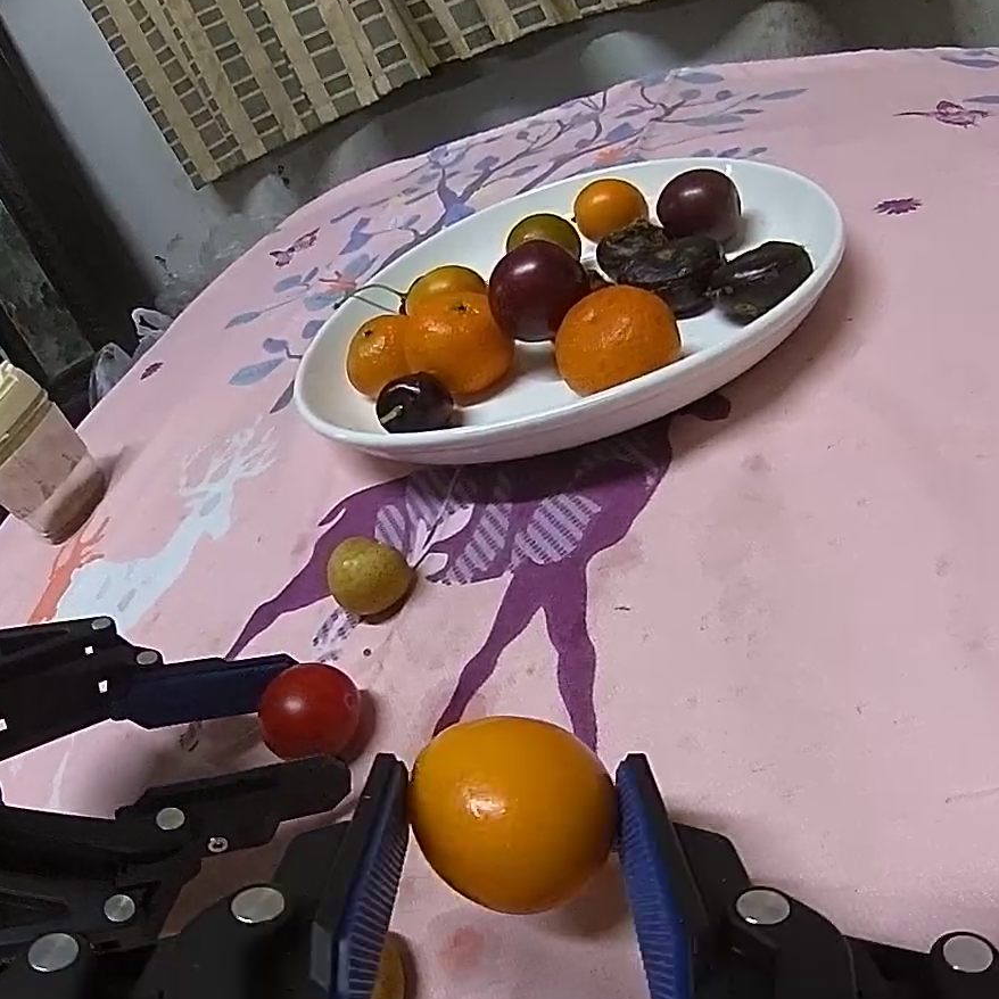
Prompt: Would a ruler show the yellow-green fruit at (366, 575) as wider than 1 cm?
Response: Yes.

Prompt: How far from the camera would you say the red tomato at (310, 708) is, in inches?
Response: 7 in.

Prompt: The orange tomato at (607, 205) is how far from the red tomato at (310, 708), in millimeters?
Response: 280 mm.

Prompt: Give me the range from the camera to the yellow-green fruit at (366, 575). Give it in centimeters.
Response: 22 cm.

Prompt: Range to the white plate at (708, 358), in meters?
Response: 0.19 m.

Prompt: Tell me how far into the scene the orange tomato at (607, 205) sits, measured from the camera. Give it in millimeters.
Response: 312 mm.

